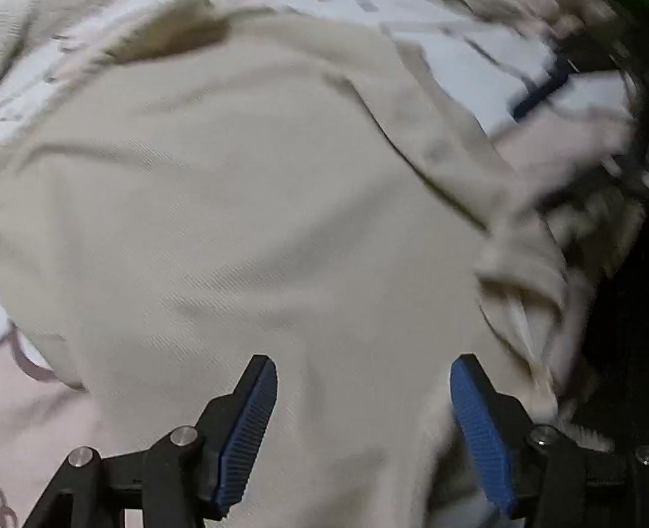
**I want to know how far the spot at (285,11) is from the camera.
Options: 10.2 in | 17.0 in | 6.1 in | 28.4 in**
17.0 in

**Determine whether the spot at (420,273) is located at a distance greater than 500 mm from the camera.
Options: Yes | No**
No

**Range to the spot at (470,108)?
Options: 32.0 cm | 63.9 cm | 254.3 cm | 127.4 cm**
32.0 cm

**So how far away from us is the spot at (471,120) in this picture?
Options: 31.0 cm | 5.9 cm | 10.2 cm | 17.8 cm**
31.0 cm

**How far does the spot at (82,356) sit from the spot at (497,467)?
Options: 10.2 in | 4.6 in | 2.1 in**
10.2 in

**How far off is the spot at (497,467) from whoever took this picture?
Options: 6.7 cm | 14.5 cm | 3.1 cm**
6.7 cm

